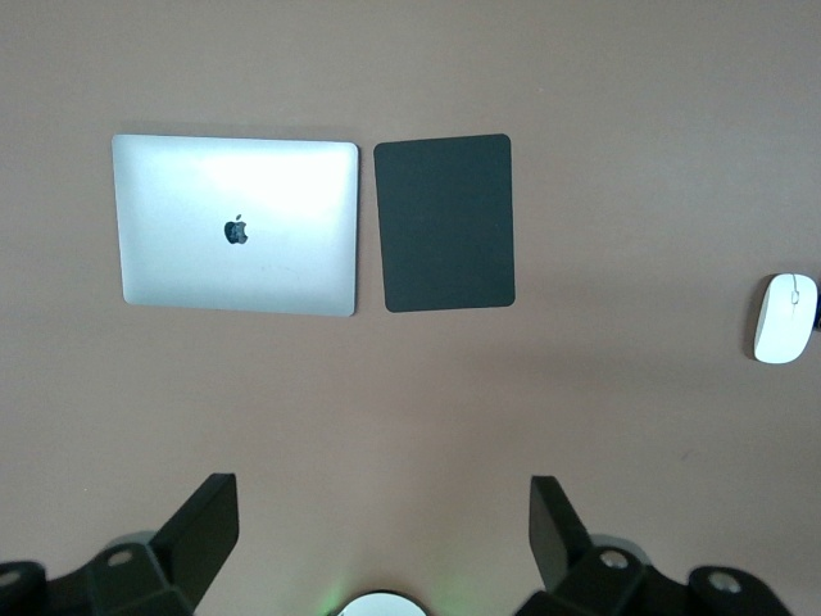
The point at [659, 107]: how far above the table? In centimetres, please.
0.0
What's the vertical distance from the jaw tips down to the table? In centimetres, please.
47.7
